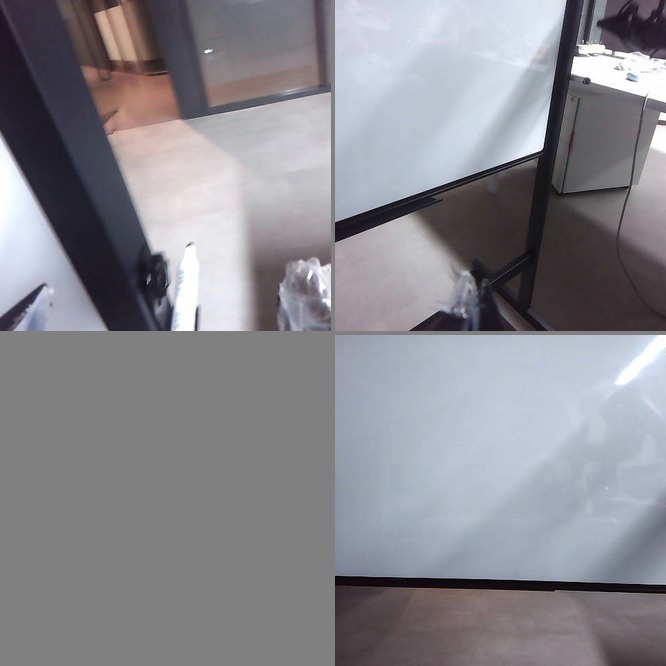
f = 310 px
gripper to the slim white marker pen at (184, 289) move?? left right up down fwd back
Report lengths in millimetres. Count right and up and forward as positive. [1, -109, 80]
